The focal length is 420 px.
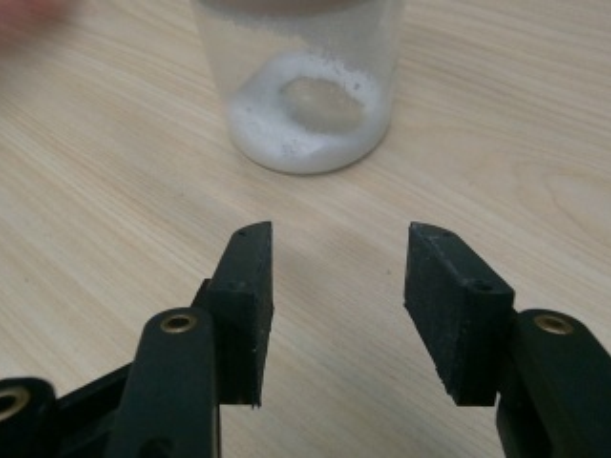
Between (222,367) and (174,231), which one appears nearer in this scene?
(222,367)

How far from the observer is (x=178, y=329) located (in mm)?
68

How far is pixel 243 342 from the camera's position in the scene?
74 mm

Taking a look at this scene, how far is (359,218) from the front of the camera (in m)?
0.171

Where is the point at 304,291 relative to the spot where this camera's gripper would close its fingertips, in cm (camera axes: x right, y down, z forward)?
(-0.9, 1.7, 4.3)

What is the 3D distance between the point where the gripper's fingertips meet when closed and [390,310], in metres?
0.048

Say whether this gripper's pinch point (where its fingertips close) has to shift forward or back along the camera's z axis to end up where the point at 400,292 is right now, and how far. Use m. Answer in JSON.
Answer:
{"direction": "forward", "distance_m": 0.039}

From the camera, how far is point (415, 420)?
0.421 ft

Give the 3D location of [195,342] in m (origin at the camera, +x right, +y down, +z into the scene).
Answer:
(-0.017, 0.018, 0.064)

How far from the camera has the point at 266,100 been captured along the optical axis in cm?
15.6

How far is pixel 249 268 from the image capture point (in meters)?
0.081

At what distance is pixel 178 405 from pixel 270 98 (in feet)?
0.409

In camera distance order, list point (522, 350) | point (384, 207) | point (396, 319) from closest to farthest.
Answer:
point (522, 350) → point (396, 319) → point (384, 207)

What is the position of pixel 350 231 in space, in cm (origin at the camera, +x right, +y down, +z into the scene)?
(1.8, 0.1, 16.8)

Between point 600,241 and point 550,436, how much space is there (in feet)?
0.438

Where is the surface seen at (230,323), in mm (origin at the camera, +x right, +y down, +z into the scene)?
(-13, 17, 74)

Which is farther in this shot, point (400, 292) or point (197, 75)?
point (197, 75)

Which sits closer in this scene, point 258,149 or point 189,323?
point 189,323

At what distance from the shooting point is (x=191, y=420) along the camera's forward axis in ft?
0.164

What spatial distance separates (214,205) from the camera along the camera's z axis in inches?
7.09

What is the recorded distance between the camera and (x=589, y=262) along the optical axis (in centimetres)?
15.3

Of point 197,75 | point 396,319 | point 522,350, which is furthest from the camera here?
point 197,75

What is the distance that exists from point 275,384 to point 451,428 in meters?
0.056

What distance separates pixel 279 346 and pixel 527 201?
0.116m

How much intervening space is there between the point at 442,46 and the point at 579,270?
142mm

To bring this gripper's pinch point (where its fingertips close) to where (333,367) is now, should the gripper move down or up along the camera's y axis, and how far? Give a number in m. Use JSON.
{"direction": "down", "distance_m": 0.040}

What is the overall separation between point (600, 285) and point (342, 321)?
9.3 cm
